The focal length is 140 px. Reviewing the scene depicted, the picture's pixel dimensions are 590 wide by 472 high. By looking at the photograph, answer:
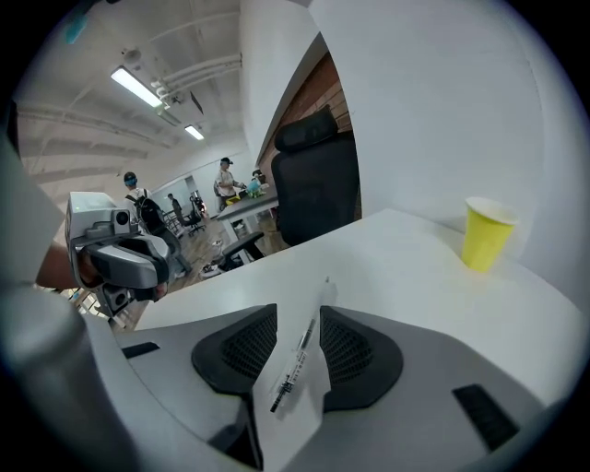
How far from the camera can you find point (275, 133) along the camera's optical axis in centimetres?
144.6

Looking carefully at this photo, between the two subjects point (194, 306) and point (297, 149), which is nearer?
point (194, 306)

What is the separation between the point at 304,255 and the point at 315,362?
0.159 meters

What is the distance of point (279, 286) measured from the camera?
18.6 centimetres

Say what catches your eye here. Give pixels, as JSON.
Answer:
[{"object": "yellow paper cup", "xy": [485, 233]}, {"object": "thin clear plastic pen", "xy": [297, 358]}]

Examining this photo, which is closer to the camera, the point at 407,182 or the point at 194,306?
the point at 194,306

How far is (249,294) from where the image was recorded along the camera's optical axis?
184mm

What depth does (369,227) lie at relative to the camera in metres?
0.260

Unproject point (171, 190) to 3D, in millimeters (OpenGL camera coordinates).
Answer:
(-4246, 1643, -3658)

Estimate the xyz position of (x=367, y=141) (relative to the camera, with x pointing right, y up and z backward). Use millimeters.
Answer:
(182, 248, -289)

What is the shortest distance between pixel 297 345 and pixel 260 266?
149 millimetres

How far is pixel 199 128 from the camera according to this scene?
109.47 inches

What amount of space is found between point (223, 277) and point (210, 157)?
17.487ft

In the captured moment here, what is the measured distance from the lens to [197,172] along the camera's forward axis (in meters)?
3.863

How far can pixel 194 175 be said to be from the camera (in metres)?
3.855

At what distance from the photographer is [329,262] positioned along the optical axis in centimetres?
20.4

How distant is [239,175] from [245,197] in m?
3.678

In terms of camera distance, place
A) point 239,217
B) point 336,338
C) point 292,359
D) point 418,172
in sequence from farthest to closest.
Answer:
1. point 239,217
2. point 418,172
3. point 292,359
4. point 336,338
